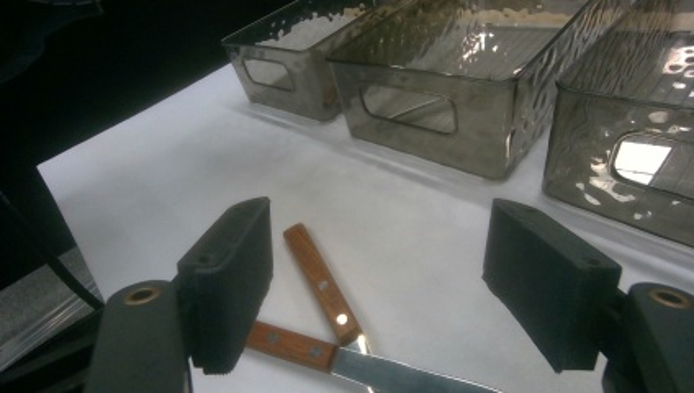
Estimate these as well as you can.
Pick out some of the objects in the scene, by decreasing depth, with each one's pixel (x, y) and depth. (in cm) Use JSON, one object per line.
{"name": "gray transparent plastic bin", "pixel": [279, 59], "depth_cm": 34.1}
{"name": "gray transparent plastic bin", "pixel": [468, 85], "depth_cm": 21.0}
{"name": "wooden handle knife", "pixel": [269, 339], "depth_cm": 18.7}
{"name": "wooden handle knife", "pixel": [346, 328], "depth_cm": 18.2}
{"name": "gray transparent plastic bin", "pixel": [621, 148], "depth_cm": 17.2}

